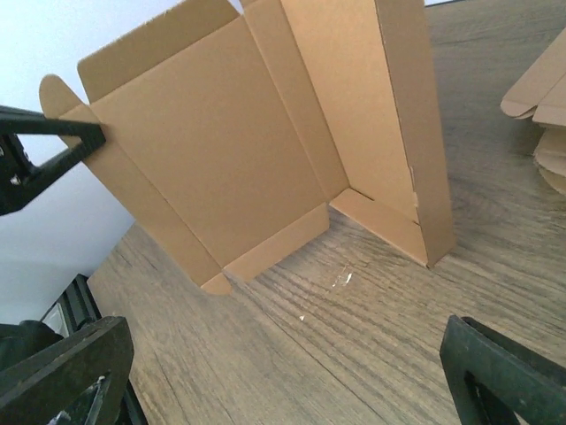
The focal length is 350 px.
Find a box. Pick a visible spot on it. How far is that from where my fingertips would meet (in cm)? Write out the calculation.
Where the fingertips would meet: pixel (287, 337), depth ≈ 9.5 cm
Box: pixel (262, 117), depth ≈ 28.7 cm
Ahead = object depth − fingertip depth = 28.7 − 9.5 = 19.2 cm
Right of the fingertips ≈ -1.7 cm
Down from the fingertips ≈ -11.4 cm
Distance = √(ahead² + right² + down²) = √(19.2² + (-1.7)² + (-11.4)²) = 22.4 cm
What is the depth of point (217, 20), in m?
0.240
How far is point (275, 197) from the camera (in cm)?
32.9
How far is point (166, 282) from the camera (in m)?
0.526
